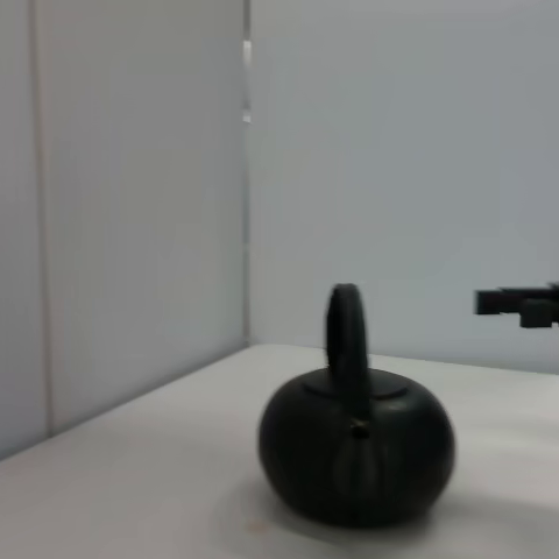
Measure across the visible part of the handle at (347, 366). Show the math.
True size: about 8.6 cm
Endpoints: (340, 284), (352, 416)
Size in the image = sqrt((352 - 340)^2 + (416 - 284)^2) = 133 px
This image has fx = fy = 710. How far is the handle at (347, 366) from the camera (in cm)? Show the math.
Distance = focal length * true size / size in the image = 710 * 8.6 / 133 = 45.9 cm
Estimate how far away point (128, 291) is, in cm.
75.4
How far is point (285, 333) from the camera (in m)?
0.987
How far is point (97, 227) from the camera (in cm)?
70.3
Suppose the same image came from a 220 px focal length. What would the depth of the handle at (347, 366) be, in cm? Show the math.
Distance = focal length * true size / size in the image = 220 * 8.6 / 133 = 14.2 cm
